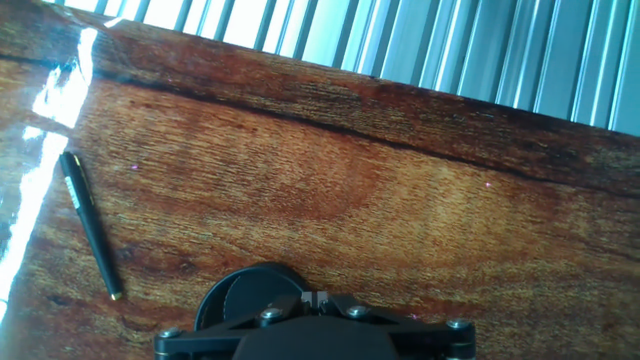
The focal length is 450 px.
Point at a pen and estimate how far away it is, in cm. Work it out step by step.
Location: (70, 163)
Edges: (66, 152), (116, 299)
Apparent span = sqrt((116 - 66)^2 + (299 - 152)^2) = 155 px
True span ≈ 14.1 cm
Distance from the camera = focal length * true span / apparent span = 450 * 14.1 / 155 = 40.9 cm
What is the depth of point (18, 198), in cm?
41.6
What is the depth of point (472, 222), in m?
0.432
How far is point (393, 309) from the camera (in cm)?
41.9
